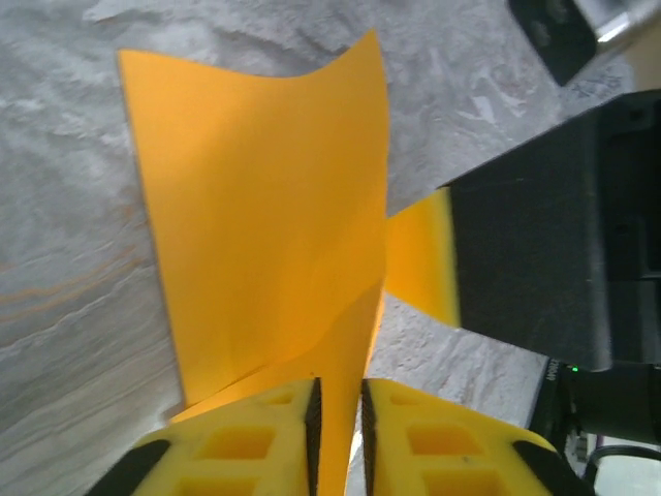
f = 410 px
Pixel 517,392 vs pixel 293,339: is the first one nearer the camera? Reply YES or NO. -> NO
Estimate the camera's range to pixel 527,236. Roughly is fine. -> about 0.09 m
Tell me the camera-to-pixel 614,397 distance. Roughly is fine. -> about 0.30 m
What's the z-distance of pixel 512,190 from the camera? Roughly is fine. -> about 0.09 m
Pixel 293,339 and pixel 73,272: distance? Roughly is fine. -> about 0.07 m
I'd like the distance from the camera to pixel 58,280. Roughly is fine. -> about 0.09 m
